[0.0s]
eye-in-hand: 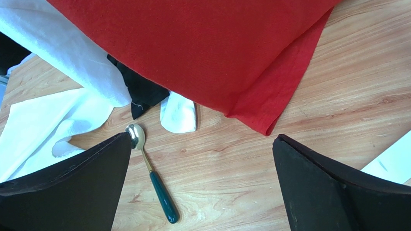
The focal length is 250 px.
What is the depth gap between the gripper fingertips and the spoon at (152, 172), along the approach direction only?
Around 8.8 centimeters to go.
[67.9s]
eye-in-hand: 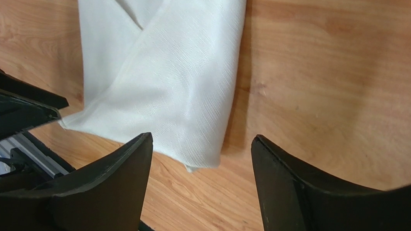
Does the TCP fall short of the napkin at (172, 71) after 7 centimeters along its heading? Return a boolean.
true
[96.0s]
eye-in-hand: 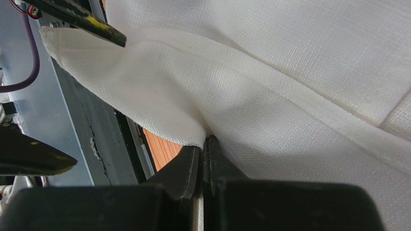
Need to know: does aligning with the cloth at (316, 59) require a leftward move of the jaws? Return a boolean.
false
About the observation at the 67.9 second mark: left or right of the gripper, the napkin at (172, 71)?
My answer: left.
